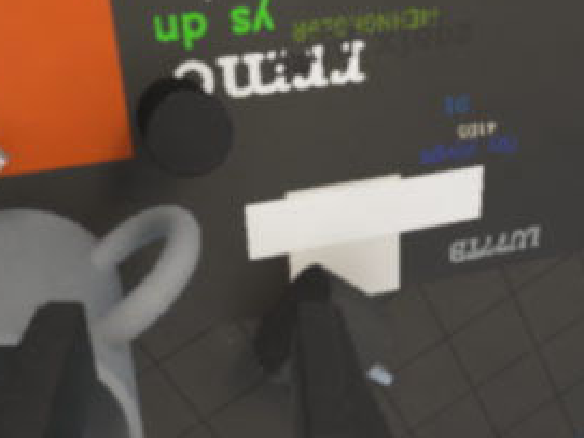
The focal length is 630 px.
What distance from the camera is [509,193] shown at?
0.914 feet

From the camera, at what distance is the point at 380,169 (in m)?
0.254

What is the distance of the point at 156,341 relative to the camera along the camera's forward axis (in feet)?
0.820

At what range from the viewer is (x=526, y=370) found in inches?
12.61

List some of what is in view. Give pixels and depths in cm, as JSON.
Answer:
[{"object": "cylinder", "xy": [184, 126], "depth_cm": 19.1}]

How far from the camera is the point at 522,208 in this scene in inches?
11.16
